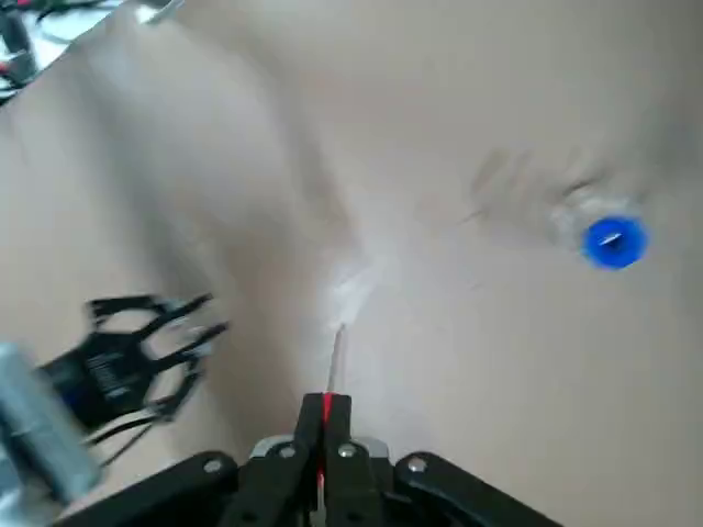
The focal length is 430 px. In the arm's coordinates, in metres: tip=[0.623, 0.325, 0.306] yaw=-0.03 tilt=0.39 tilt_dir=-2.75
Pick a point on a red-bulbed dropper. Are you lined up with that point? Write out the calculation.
Red-bulbed dropper: pixel (336, 363)
Spot straight below the gripper: (451, 242)
Gap right in the picture ~ -0.129 m
Gap up in the picture ~ -0.161 m
Picture right, in the arm's axes = (cos(yaw), sin(yaw)) = (cos(-0.03), sin(-0.03)) = (1.000, -0.030)
Picture up, in the arm's axes = (-sin(yaw), cos(yaw)) = (0.030, 1.000)
Move = gap right * picture right + gap up * picture up = -0.129 * (1.000, -0.030) + (-0.161) * (0.030, 1.000) = (-0.134, -0.157) m
Goal = tip + move = (0.623, 0.325) + (-0.134, -0.157) = (0.489, 0.168) m
Length of the move = sqrt((-0.134)**2 + (-0.157)**2) = 0.206 m
Lined up (within 0.02 m)? 0.206 >= 0.02, so no
